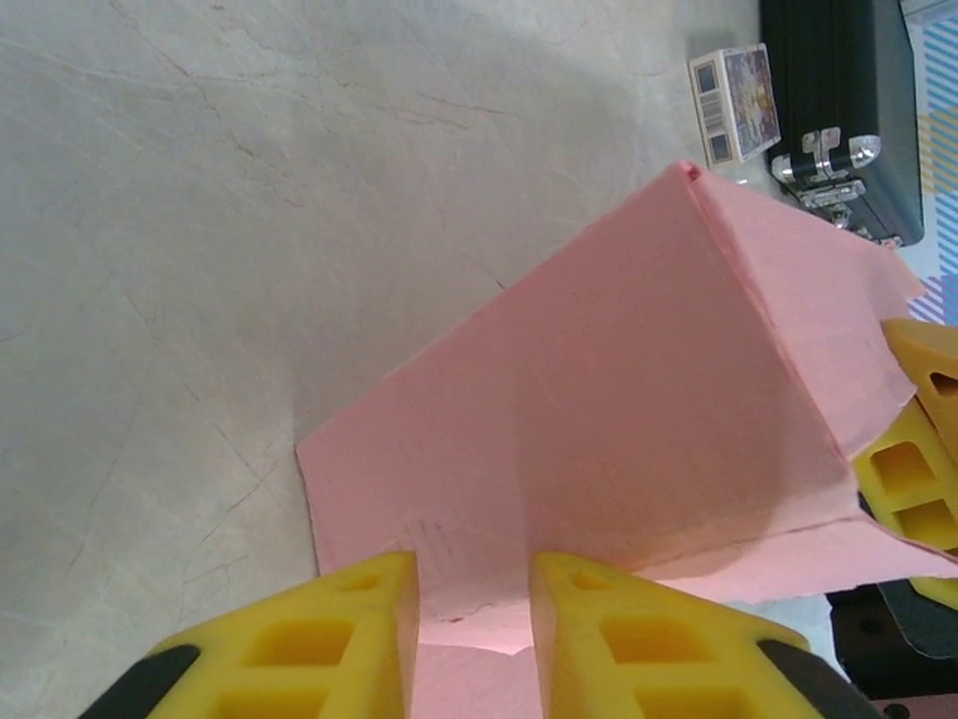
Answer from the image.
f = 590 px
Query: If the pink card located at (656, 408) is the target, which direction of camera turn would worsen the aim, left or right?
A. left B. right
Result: A.
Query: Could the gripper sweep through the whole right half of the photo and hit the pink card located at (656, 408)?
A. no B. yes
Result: B.
